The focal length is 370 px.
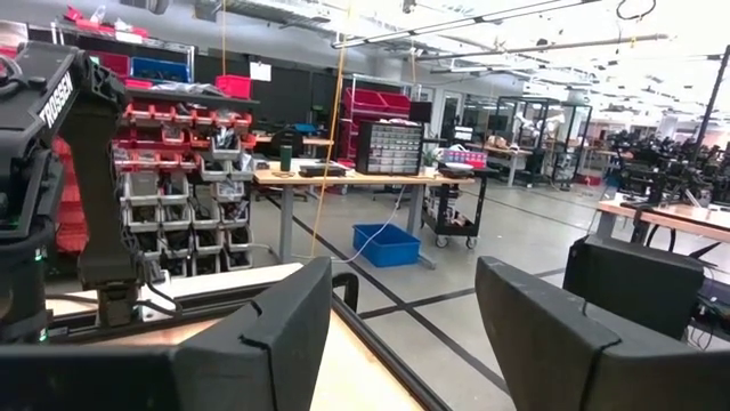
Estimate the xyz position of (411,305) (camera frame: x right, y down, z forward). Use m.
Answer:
(0.295, 0.662, 2.469)

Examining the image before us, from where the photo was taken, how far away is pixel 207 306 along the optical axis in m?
0.673

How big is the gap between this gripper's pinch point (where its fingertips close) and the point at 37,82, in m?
0.357

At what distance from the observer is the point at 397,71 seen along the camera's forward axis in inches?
227.24

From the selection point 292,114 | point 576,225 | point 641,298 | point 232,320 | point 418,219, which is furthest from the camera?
point 292,114

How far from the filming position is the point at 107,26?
3514 mm

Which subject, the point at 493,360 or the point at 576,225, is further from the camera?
the point at 576,225

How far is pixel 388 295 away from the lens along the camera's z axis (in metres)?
2.584

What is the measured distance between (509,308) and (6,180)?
1.001ft

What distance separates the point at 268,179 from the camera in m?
2.279

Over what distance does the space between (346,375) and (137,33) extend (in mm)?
4211

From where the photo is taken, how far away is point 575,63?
212.82 inches

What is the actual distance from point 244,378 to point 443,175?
3054 mm

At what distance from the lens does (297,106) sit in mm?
5192

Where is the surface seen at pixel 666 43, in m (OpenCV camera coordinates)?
(3.856, -2.096, 4.684)

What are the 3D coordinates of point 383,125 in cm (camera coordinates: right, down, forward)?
(12.5, -61.6, 277.1)

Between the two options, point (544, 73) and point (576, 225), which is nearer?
point (576, 225)

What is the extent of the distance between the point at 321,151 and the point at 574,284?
3.510 metres

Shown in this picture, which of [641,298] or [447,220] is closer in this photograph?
[641,298]

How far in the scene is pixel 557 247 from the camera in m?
3.907

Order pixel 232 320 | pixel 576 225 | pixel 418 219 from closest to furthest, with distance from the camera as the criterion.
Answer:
1. pixel 232 320
2. pixel 418 219
3. pixel 576 225

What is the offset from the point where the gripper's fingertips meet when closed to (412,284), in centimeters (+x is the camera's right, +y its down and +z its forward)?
(32.9, 56.9, 266.1)

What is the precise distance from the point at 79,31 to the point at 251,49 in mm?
2088

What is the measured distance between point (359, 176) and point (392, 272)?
2.746ft

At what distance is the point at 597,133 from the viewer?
546.5 centimetres

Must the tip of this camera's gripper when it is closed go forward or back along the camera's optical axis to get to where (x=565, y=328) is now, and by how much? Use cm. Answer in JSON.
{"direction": "back", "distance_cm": 4.5}

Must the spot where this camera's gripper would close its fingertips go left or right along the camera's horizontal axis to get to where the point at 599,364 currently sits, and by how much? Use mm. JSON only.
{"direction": "right", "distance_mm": 25}
